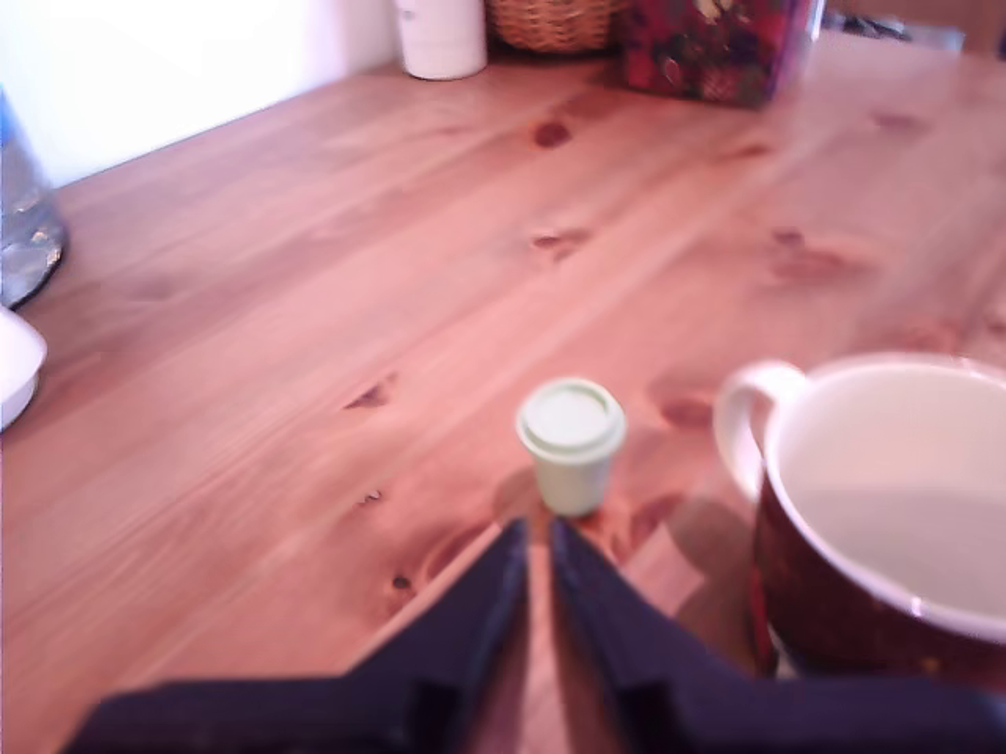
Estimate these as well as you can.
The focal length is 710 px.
length (the cup @ [571, 423]) (cm):
4.8
the cup @ [571, 423] width estimate (cm):
3.3
range to the cup @ [571, 423] (cm):
23.5
